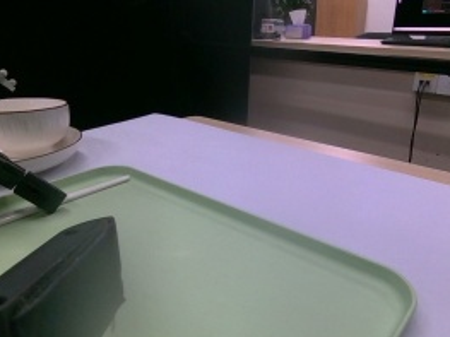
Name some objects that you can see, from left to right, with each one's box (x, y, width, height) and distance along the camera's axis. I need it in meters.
- white saucer: [10, 128, 72, 45], 0.464 m
- tissue box: [284, 24, 27, 15], 1.895 m

